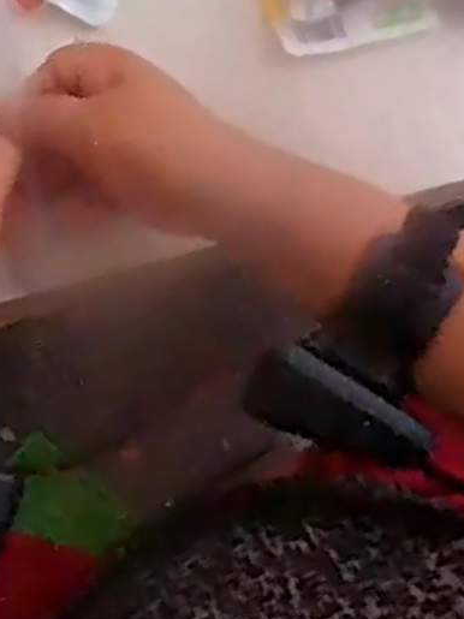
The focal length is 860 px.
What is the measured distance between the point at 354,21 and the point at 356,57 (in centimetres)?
1.8

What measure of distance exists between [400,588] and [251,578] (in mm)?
93

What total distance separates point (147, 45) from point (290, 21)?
2.82 inches

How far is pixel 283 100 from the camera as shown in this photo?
0.422m

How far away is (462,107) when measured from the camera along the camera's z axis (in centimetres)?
43.1

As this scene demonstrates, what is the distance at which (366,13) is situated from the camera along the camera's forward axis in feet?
1.392

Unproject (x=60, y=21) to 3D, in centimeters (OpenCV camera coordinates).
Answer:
(-8.5, -14.3, 41.4)

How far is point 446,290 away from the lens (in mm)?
316

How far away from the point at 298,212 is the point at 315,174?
1.5 centimetres

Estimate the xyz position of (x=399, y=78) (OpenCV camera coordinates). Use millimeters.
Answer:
(82, -114, 428)

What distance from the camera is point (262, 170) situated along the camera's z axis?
32.6cm

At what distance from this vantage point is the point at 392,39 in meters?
0.426

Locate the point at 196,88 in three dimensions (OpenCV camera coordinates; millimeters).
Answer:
(-18, -109, 420)

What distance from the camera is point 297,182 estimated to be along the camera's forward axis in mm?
328

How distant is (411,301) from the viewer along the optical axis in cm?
31.9

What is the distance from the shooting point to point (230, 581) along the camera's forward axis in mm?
325
